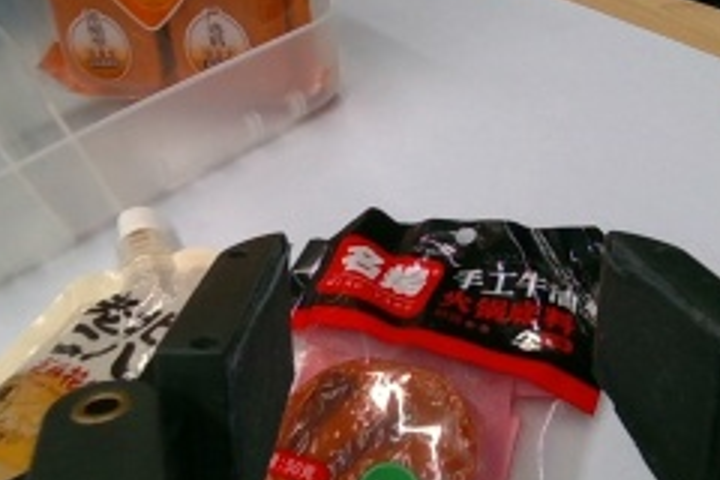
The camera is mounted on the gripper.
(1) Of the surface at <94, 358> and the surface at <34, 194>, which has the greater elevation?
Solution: The surface at <34, 194>
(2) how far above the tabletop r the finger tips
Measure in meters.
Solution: About 0.100 metres
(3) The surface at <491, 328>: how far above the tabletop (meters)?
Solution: About 0.015 metres
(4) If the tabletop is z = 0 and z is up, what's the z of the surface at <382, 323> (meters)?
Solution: About 0.021 metres
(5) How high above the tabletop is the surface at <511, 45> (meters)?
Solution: About 0.000 metres
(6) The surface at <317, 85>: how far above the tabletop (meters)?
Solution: About 0.018 metres
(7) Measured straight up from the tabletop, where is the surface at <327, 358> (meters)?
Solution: About 0.022 metres
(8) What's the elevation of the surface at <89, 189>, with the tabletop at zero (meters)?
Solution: About 0.025 metres
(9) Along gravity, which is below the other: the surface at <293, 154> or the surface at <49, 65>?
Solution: The surface at <293, 154>
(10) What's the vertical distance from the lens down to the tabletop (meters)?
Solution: About 0.185 metres
